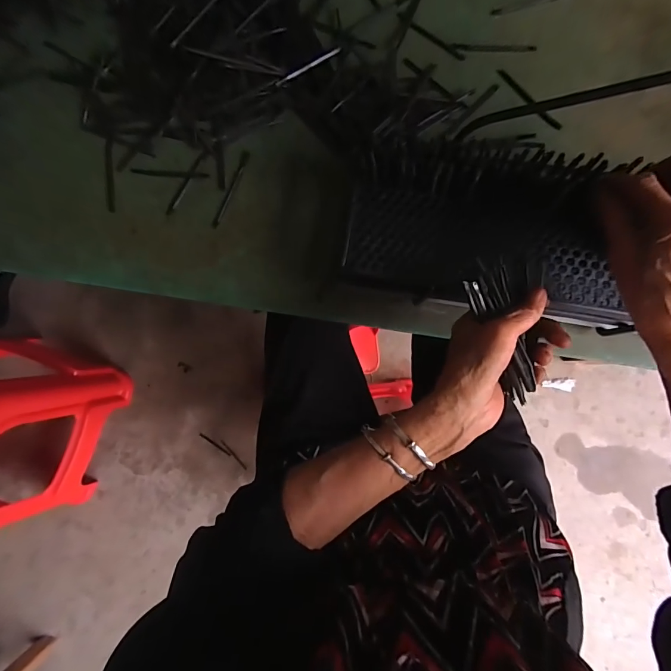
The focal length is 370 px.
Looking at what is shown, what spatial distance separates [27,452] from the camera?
3.449 ft

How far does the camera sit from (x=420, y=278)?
0.377 m

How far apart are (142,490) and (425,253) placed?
1.036 meters

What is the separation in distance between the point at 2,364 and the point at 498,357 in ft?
4.208

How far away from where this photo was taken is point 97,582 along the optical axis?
1.005 meters

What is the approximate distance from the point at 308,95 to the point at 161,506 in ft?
3.424

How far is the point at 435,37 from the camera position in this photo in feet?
1.589

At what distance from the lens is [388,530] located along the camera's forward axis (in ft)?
1.154

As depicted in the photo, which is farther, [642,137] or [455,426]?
[642,137]

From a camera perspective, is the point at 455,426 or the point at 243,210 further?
the point at 243,210

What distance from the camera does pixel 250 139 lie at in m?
0.482

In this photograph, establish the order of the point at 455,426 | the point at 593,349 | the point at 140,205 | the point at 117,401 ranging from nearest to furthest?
1. the point at 455,426
2. the point at 593,349
3. the point at 140,205
4. the point at 117,401

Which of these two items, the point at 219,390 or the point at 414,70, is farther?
the point at 219,390

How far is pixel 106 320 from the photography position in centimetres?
107.3

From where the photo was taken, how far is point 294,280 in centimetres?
45.7

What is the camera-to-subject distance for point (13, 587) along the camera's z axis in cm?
99.8

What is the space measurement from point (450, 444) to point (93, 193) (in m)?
0.524

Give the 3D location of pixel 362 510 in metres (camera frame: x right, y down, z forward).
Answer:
(0.022, 0.143, 0.306)

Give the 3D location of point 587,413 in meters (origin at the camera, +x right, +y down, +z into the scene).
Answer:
(0.684, 0.213, 1.013)

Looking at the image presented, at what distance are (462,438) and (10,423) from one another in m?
0.898

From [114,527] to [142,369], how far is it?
17.08 inches

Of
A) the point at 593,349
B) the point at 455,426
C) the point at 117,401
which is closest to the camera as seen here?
the point at 455,426

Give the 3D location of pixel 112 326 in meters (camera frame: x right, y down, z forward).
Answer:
(-0.642, -0.025, 1.073)
